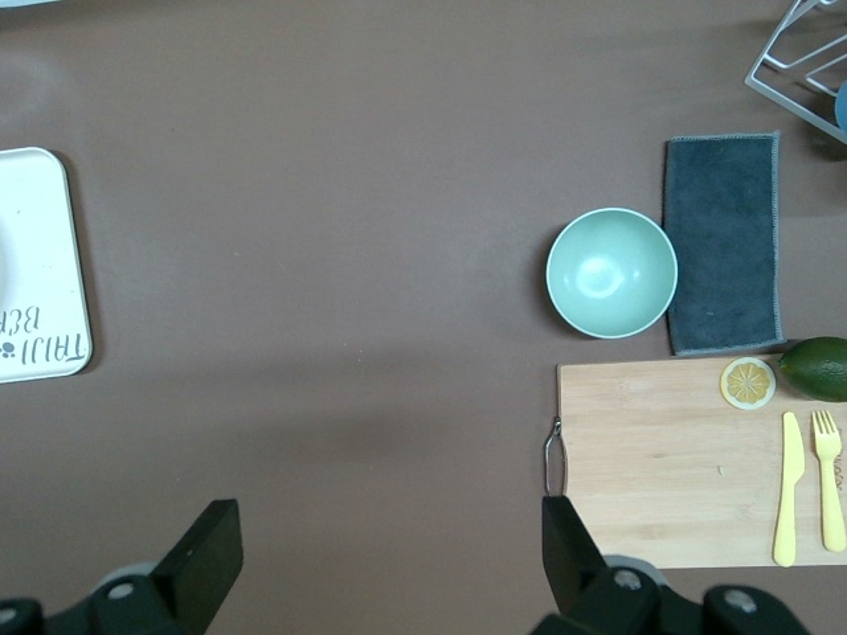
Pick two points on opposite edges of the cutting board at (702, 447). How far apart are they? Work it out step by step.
True size ~ 23.3 cm
Edges: (701, 358), (705, 566)
Size in pixels = sqrt((705 - 701)**2 + (566 - 358)**2) = 208 px
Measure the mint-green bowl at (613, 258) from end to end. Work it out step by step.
True size ~ 13.4 cm
Edges: (612, 208), (612, 338)
Size in pixels = 338 - 208 = 130 px
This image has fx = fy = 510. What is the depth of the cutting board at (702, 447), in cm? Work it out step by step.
Depth = focal length * true size / size in pixels = 510 * 23.3 / 208 = 57.1 cm
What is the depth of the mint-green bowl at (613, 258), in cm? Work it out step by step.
Depth = focal length * true size / size in pixels = 510 * 13.4 / 130 = 52.6 cm
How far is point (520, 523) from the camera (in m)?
0.587
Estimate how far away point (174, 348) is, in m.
0.592
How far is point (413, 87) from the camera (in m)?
0.569
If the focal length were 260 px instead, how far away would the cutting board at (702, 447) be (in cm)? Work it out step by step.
Depth = focal length * true size / size in pixels = 260 * 23.3 / 208 = 29.1 cm
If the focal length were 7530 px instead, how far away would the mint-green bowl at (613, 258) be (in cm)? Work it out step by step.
Depth = focal length * true size / size in pixels = 7530 * 13.4 / 130 = 776.2 cm
